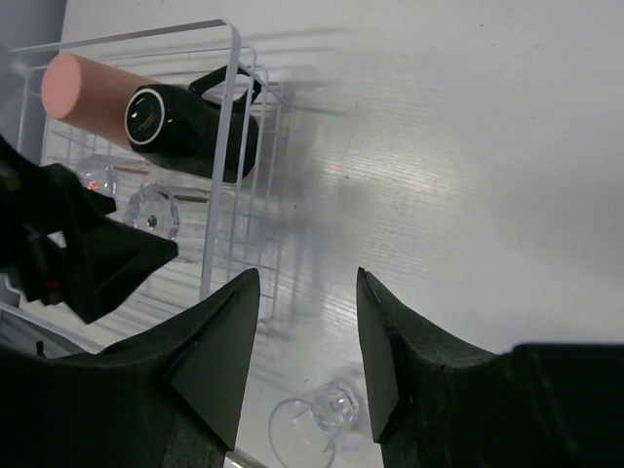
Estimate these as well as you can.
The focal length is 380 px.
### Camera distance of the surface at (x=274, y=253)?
~41.4 centimetres.

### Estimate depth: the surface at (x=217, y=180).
~30.7 centimetres.

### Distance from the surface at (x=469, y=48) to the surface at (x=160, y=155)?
~27.9 centimetres.

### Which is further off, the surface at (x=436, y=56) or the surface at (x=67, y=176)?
The surface at (x=436, y=56).

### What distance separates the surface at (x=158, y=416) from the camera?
~6.1 centimetres.

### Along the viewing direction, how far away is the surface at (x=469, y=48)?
~32.7 centimetres.

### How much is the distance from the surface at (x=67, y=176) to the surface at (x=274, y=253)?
~23.8 centimetres.

